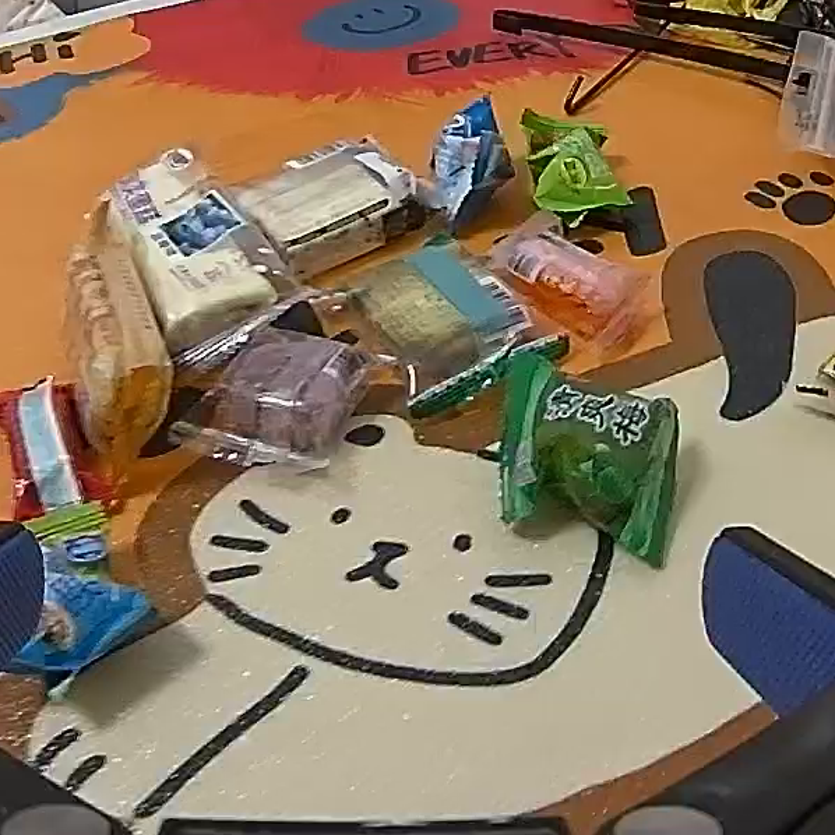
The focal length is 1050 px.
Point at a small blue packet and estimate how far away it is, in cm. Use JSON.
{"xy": [471, 164], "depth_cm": 42.3}
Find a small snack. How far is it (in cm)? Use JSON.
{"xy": [602, 454], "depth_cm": 28.3}
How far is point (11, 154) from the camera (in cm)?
53.4
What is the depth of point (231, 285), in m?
0.363
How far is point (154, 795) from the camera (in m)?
0.240
